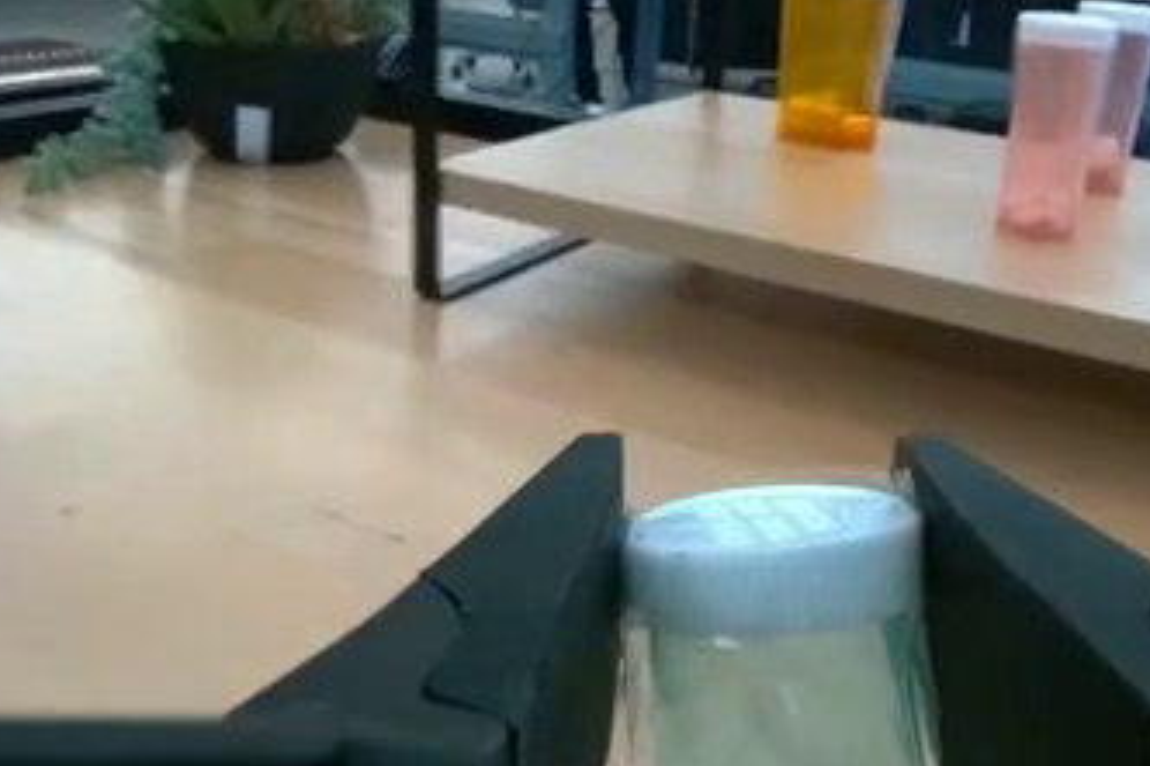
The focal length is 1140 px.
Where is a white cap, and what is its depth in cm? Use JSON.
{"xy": [760, 563], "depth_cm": 9.1}
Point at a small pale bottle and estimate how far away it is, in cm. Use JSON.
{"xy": [1061, 46], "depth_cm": 31.6}
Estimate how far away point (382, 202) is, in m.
0.471
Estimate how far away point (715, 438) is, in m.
0.280
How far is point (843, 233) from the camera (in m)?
0.324
